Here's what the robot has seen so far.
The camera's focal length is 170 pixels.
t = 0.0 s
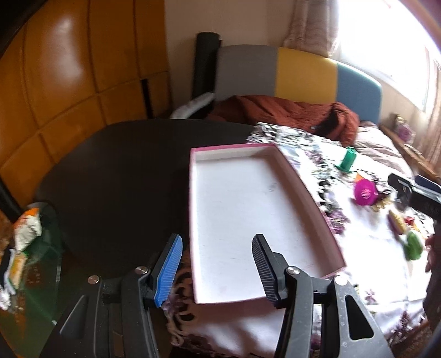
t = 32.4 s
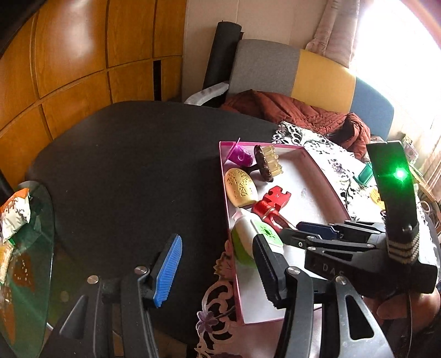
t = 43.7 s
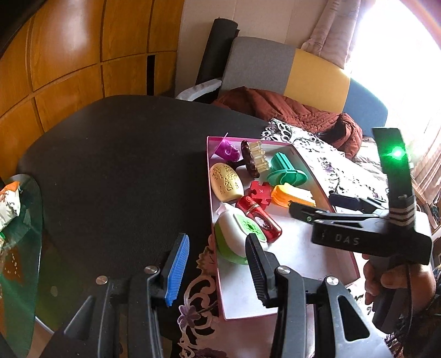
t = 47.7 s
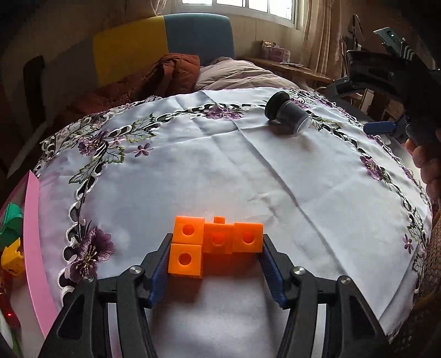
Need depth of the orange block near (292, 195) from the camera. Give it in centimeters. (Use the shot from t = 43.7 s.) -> ~23 cm.
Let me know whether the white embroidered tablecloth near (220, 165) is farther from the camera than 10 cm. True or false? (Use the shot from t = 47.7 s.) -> True.
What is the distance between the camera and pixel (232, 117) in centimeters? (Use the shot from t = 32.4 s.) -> ~47 cm.
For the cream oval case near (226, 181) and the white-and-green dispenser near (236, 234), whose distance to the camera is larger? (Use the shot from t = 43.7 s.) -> The cream oval case.
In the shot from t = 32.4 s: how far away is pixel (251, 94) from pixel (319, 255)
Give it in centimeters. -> ~85 cm.
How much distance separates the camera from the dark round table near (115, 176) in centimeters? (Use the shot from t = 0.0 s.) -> ~36 cm.
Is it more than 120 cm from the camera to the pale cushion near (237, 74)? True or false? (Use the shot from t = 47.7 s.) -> False.
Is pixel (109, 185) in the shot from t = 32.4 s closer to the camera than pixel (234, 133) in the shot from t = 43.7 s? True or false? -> True.
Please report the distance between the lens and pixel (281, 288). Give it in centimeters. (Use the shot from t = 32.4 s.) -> ~7 cm.
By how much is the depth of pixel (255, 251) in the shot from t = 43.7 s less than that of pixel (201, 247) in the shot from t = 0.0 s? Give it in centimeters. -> 13 cm.
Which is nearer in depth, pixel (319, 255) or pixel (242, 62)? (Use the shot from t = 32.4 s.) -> Pixel (319, 255).
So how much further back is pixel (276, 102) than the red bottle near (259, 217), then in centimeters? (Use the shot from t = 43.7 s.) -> ~48 cm.
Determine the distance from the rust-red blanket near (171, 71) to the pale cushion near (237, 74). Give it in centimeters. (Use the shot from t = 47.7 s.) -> ~23 cm.
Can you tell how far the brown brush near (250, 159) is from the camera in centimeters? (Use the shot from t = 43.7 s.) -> ~25 cm.
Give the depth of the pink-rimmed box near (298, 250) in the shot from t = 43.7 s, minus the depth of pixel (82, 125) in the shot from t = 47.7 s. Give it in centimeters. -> -5 cm.
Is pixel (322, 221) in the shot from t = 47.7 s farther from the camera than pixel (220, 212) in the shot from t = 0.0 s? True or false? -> False.
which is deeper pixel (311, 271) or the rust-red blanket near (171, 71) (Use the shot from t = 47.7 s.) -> The rust-red blanket near (171, 71).
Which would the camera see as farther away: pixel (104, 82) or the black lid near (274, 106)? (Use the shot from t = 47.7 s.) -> Pixel (104, 82).
